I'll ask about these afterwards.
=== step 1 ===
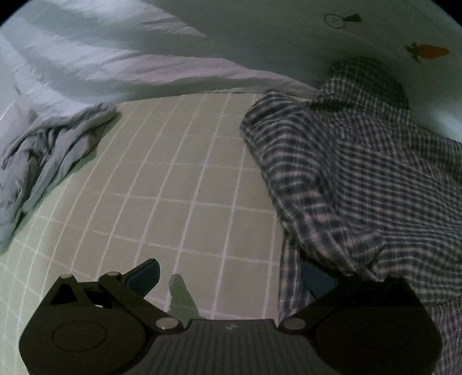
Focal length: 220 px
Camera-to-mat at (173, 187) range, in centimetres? 21.0 centimetres
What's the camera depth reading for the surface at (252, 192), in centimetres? 20.1 centimetres
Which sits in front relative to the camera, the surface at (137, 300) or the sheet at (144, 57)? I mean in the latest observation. The surface at (137, 300)
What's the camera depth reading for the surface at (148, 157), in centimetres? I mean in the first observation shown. 23.7 centimetres
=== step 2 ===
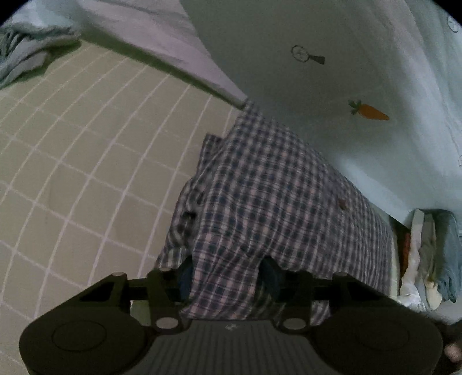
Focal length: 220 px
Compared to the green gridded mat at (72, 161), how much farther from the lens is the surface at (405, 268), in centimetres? 28.2 centimetres
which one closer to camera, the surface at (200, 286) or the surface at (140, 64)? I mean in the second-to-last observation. The surface at (200, 286)
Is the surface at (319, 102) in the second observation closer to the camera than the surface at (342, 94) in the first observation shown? No
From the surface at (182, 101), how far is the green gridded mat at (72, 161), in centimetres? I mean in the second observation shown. 16.2 centimetres
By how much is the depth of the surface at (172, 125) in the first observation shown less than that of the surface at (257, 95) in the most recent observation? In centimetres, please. 4.6 centimetres
